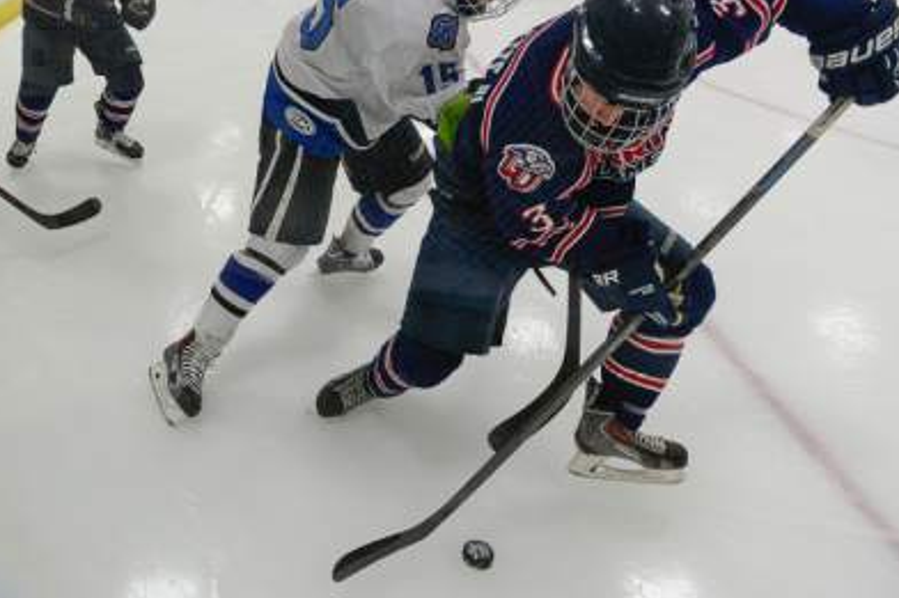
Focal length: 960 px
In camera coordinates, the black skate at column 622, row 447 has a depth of 7.9 ft.
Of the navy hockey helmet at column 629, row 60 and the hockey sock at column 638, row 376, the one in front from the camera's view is the navy hockey helmet.
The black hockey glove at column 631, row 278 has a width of 0.5 ft.
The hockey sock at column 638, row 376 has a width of 0.5 ft.
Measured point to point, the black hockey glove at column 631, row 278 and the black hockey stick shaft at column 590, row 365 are 1.0 ft apart.
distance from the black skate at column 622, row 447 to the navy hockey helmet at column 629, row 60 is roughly 3.5 ft
